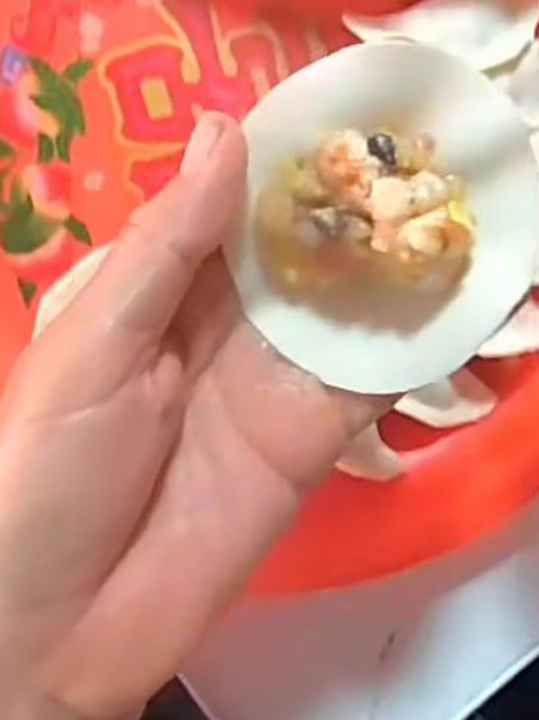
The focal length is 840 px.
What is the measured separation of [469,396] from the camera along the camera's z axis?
0.31 metres

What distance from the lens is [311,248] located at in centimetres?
19.0

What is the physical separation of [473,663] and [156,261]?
224mm

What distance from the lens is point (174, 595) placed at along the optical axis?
0.19 meters

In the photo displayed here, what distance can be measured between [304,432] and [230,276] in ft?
0.13

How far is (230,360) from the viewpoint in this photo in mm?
202

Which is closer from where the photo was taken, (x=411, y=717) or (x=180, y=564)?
(x=180, y=564)

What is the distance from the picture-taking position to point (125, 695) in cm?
19.1

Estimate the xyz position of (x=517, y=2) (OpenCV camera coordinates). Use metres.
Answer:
(0.094, -0.136, 0.298)

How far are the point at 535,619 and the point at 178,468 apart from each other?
18.5 centimetres

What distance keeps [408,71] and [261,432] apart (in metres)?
0.09

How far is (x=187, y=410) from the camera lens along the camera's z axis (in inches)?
7.91

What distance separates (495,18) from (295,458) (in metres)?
0.19

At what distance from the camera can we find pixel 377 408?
0.20 meters

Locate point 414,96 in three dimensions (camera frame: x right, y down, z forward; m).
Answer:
(0.033, -0.061, 0.186)

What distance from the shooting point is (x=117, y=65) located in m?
0.31

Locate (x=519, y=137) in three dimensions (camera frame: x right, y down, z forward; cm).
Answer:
(5.8, -5.2, 18.6)

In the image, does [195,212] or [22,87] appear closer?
[195,212]

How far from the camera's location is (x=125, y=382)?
0.570 ft

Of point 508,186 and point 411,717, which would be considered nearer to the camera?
point 508,186

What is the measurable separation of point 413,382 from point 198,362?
0.05 metres
